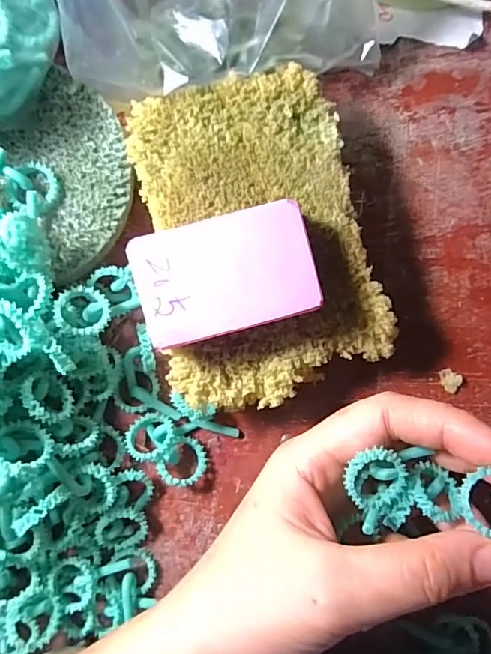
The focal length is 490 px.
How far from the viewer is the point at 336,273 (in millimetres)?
204

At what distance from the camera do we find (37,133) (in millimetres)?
236

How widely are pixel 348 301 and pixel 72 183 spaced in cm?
13.8

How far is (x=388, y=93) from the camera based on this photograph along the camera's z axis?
25.6 centimetres

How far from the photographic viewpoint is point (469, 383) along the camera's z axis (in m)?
0.236

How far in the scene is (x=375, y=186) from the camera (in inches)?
9.85

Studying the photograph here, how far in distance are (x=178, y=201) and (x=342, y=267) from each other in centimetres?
7.5

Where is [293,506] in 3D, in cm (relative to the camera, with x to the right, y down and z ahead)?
(1.7, 6.3, 16.8)

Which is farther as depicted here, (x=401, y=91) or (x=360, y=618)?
(x=401, y=91)

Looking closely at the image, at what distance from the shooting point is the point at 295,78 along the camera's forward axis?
21.7cm

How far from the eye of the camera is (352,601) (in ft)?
0.460

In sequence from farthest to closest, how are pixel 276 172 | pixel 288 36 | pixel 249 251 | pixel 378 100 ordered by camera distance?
pixel 378 100 → pixel 288 36 → pixel 276 172 → pixel 249 251

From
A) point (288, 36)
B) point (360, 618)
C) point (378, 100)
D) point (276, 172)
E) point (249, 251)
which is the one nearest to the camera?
point (360, 618)

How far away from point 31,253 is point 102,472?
98 millimetres

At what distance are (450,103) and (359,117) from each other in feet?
0.160

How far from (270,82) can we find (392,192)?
8.2 centimetres

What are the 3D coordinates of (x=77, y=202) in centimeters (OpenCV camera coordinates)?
(-7.7, -5.7, 23.2)

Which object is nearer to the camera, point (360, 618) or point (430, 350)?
point (360, 618)

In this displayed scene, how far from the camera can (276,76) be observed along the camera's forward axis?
0.714 feet

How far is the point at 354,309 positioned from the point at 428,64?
0.150m

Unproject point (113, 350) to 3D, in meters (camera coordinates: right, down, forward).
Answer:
(-0.062, 0.011, 0.235)

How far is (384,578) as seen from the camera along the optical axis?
14.2cm

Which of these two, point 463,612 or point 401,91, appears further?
point 401,91
